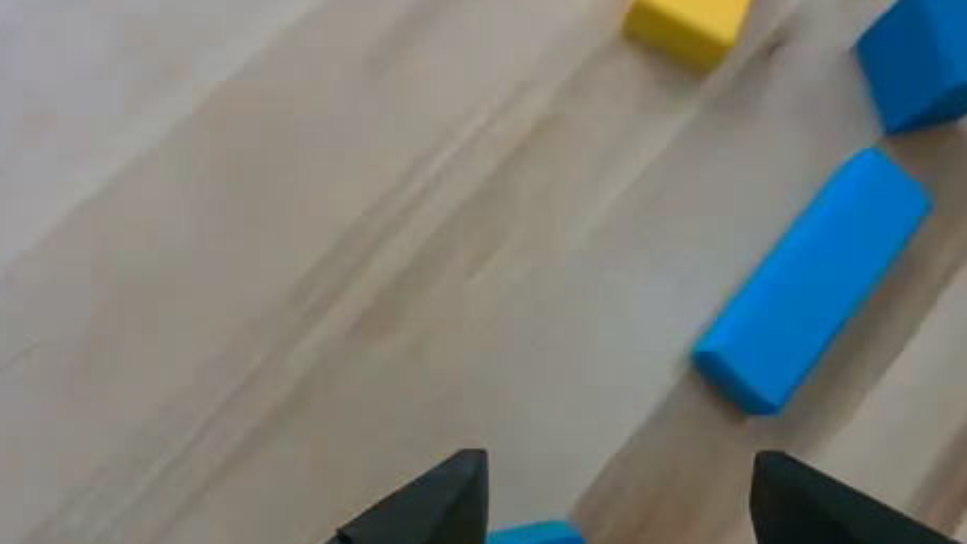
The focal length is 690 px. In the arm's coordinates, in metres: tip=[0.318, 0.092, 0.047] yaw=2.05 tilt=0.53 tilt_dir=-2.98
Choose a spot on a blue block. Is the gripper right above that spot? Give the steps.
Blue block: at (764, 341)
Going straight down, the gripper lands at: (566, 481)
Offset right in the image ≈ 0.048 m
Offset up in the image ≈ 0.034 m
Image right, in the arm's axes = (cos(yaw), sin(yaw)) = (cos(2.05), sin(2.05)) = (-0.461, 0.887)
Image up, in the arm's axes = (-sin(yaw), cos(yaw)) = (-0.887, -0.461)
Move = offset right × image right + offset up × image up = 0.048 × (-0.461, 0.887) + 0.034 × (-0.887, -0.461) = (-0.052, 0.027) m
New position = tip + move = (0.318, 0.092) + (-0.052, 0.027) = (0.266, 0.119) m
Distance to move = √((-0.052)² + 0.027²) = 0.059 m
Lined up (within 0.02 m)? 0.059 ≥ 0.02, so no
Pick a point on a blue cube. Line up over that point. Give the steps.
Blue cube: at (949, 49)
Going straight down, the gripper lands at: (566, 481)
Offset right in the image ≈ 0.095 m
Offset up in the image ≈ 0.109 m
Image right, in the arm's axes = (cos(yaw), sin(yaw)) = (cos(2.05), sin(2.05)) = (-0.461, 0.887)
Image up, in the arm's axes = (-sin(yaw), cos(yaw)) = (-0.887, -0.461)
Move = offset right × image right + offset up × image up = 0.095 × (-0.461, 0.887) + 0.109 × (-0.887, -0.461) = (-0.140, 0.034) m
New position = tip + move = (0.318, 0.092) + (-0.140, 0.034) = (0.178, 0.126) m
Distance to move = √((-0.140)² + 0.034²) = 0.144 m
Already lined up (within 0.02 m)? 0.144 ≥ 0.02, so no
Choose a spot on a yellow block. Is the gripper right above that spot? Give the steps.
Yellow block: at (684, 13)
Going straight down, the gripper lands at: (566, 481)
Offset right in the image ≈ 0.029 m
Offset up in the image ≈ 0.119 m
Image right, in the arm's axes = (cos(yaw), sin(yaw)) = (cos(2.05), sin(2.05)) = (-0.461, 0.887)
Image up, in the arm's axes = (-sin(yaw), cos(yaw)) = (-0.887, -0.461)
Move = offset right × image right + offset up × image up = 0.029 × (-0.461, 0.887) + 0.119 × (-0.887, -0.461) = (-0.119, -0.029) m
New position = tip + move = (0.318, 0.092) + (-0.119, -0.029) = (0.199, 0.063) m
Distance to move = √((-0.119)² + (-0.029)²) = 0.122 m
Lined up (within 0.02 m)? 0.122 ≥ 0.02, so no
